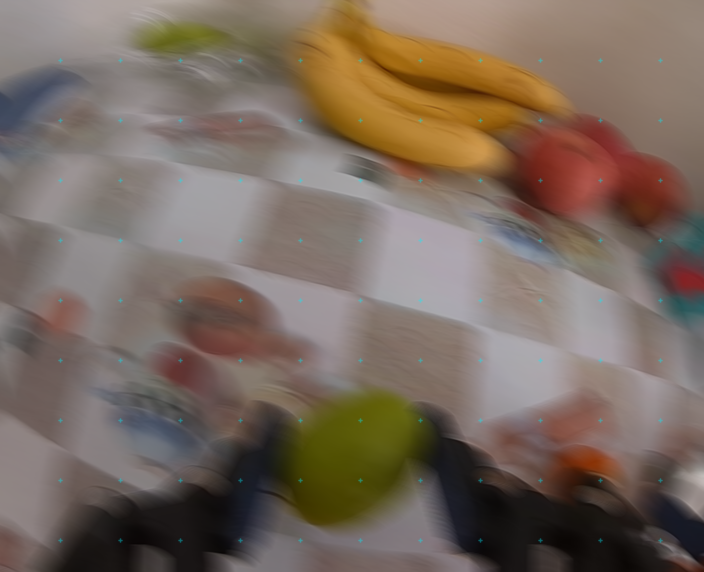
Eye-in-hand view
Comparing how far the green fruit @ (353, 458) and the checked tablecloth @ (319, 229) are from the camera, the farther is the checked tablecloth.
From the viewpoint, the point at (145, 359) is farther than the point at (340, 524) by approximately 6.4 cm.
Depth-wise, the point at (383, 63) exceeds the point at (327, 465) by 14.8 cm.
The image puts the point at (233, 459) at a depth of 7.6 cm.
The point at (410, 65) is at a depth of 22.5 cm.
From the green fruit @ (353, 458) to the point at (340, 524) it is 2.4 cm.
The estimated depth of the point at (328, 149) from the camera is 22.7 cm.
